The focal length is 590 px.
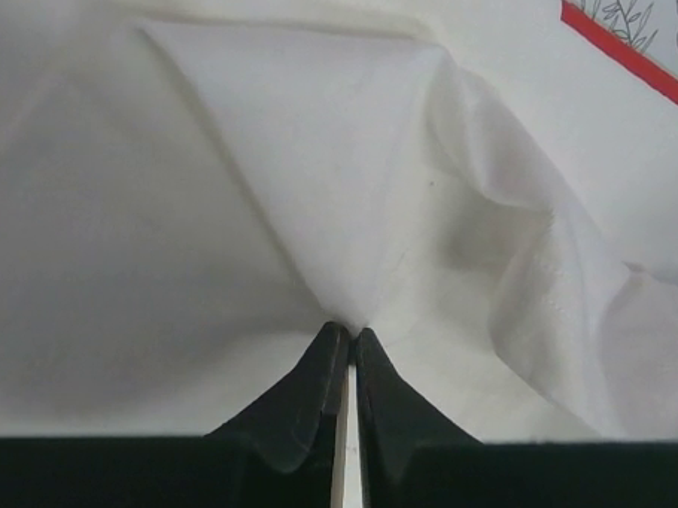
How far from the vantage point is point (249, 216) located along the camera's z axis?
130mm

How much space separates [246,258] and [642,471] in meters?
0.110

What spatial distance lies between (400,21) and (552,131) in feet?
0.184

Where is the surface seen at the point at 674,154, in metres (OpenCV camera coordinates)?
(0.104, -0.031, 0.178)

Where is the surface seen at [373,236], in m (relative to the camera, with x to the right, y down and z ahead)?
(0.009, -0.004, 0.145)

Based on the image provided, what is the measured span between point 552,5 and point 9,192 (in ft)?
0.395

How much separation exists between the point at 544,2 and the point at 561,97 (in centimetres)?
2.7

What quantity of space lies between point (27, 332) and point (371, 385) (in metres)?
0.075

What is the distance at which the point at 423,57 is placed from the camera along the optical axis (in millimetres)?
126

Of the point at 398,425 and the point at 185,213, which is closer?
the point at 398,425

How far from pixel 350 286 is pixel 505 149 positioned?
0.051m

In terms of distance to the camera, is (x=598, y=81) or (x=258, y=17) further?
(x=598, y=81)

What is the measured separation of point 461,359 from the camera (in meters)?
0.183

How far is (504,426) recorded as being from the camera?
0.203 meters

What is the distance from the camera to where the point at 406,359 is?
0.174 meters

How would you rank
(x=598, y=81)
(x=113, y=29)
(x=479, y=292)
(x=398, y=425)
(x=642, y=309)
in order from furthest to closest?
(x=642, y=309)
(x=479, y=292)
(x=598, y=81)
(x=113, y=29)
(x=398, y=425)

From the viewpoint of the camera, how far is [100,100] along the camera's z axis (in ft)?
0.355

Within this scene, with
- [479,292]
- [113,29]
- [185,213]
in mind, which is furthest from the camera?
[479,292]

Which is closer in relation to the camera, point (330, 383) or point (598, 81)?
point (330, 383)

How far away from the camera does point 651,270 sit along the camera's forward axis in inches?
8.29

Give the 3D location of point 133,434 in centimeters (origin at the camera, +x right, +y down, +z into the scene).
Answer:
(-5.1, 4.5, 14.4)

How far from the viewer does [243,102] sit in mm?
115

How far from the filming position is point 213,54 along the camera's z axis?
0.109 meters
